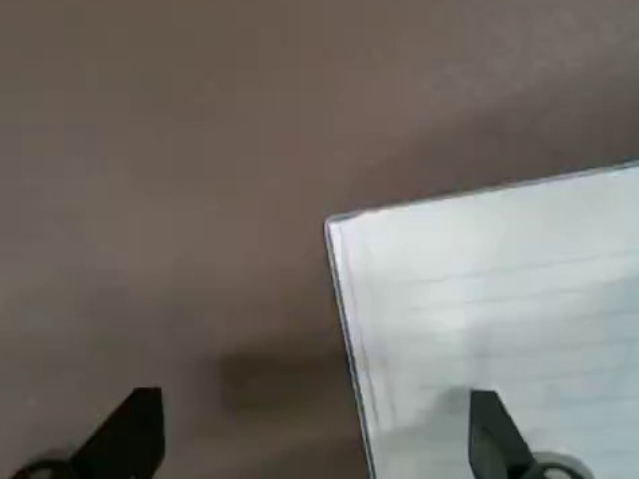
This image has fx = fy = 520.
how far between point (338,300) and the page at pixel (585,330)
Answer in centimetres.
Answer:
7.4 cm
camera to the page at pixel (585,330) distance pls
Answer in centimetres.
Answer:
15.0 cm
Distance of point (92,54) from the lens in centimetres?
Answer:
16.9 cm
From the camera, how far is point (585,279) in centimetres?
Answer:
14.8 cm
